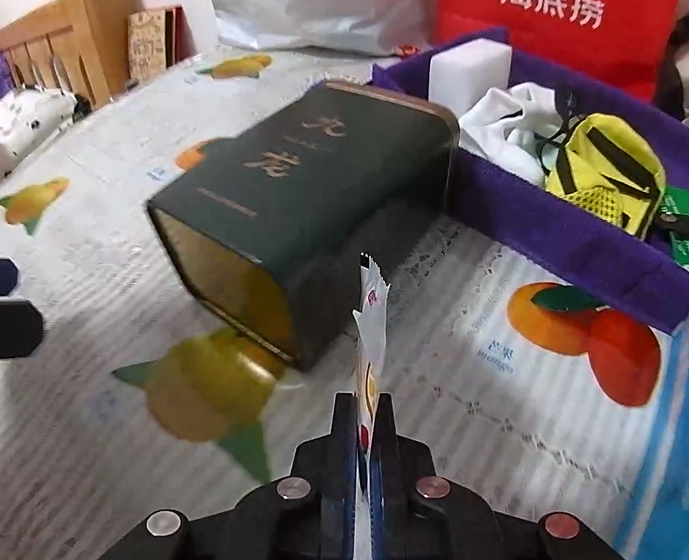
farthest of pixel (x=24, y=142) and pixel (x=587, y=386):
pixel (x=24, y=142)
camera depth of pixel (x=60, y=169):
292 mm
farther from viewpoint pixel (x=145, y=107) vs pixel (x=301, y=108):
pixel (x=145, y=107)
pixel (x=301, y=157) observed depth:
151 mm
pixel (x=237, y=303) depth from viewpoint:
154 mm
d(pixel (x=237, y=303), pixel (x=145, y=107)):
305 mm
